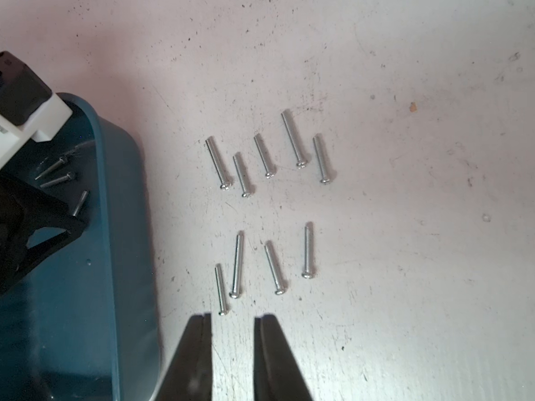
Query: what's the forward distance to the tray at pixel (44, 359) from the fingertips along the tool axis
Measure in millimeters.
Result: 108 millimeters.
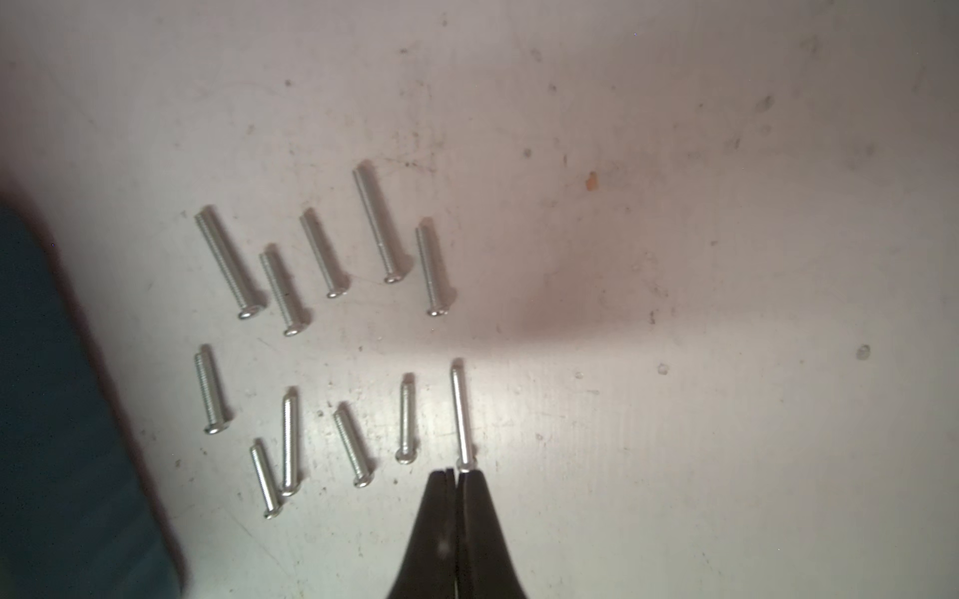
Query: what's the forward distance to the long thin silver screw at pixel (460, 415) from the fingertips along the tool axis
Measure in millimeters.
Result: 46 millimeters.
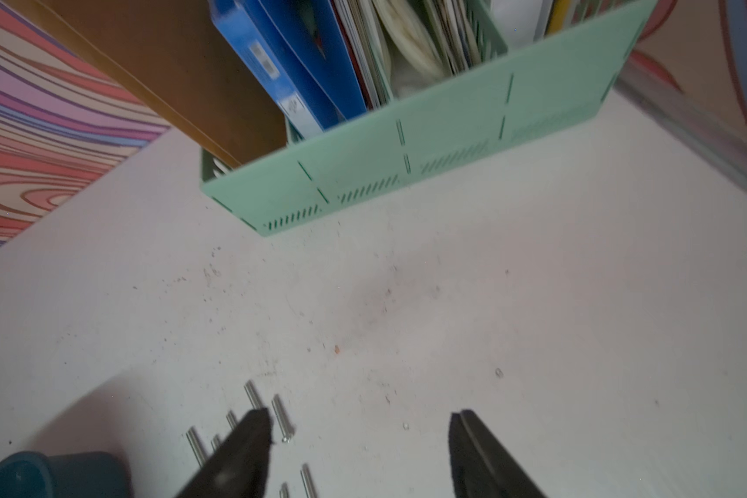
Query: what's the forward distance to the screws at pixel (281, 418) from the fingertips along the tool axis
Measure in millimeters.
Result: 99 millimeters.
